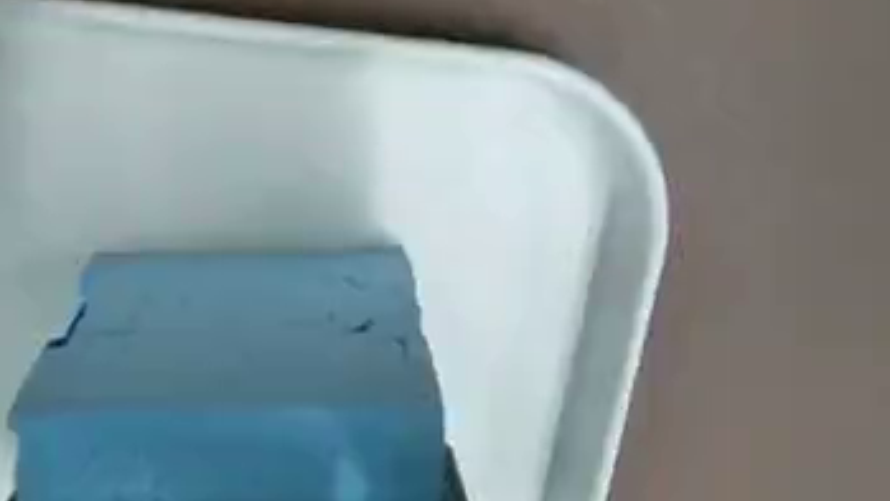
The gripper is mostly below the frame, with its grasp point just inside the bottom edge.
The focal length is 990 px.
Q1. My camera shows the blue foam block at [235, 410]; should I move up or down in this frame to point straight at it?
a. down
b. up
A1. b

